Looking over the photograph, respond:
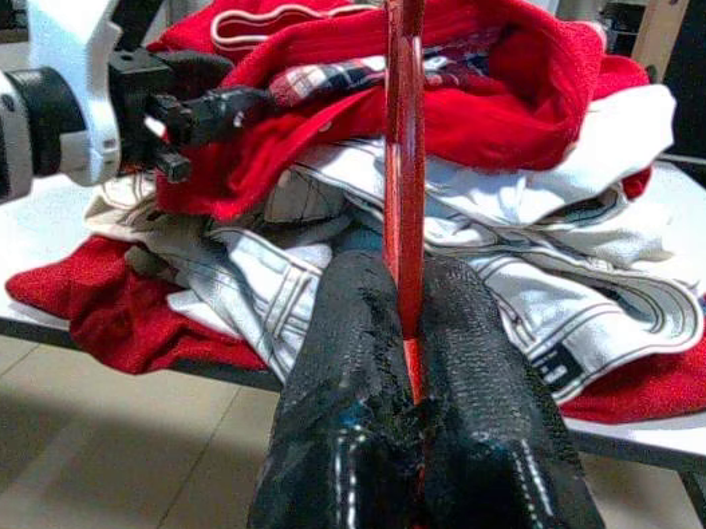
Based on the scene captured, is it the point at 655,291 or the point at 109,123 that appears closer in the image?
the point at 109,123

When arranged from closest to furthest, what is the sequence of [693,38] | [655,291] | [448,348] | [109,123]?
[448,348], [109,123], [655,291], [693,38]

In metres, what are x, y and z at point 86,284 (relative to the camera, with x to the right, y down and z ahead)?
(-0.176, 0.013, 0.357)

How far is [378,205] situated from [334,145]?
1.80 inches

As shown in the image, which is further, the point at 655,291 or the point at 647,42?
the point at 647,42

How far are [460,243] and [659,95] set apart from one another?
146 millimetres

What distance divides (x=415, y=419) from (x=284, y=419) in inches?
0.58

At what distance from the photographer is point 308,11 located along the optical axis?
361 mm

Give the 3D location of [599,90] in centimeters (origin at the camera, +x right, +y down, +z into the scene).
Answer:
(15.4, -10.9, 32.8)

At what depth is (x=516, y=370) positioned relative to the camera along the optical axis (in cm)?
6.5

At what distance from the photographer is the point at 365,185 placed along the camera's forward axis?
0.325m

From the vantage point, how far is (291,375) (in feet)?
0.221

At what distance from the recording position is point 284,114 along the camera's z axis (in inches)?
12.85

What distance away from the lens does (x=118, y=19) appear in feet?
0.731

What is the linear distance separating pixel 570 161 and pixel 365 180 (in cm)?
11.8

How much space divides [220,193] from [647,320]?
276 mm

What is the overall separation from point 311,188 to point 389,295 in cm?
28.4

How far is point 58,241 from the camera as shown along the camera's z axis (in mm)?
449

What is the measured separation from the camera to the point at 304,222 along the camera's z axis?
1.239 feet

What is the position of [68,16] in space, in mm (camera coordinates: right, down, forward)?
(-118, -103, 218)

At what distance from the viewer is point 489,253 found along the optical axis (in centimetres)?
32.9

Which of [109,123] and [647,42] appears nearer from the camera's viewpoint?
[109,123]

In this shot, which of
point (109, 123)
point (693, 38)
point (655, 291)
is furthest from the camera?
point (693, 38)
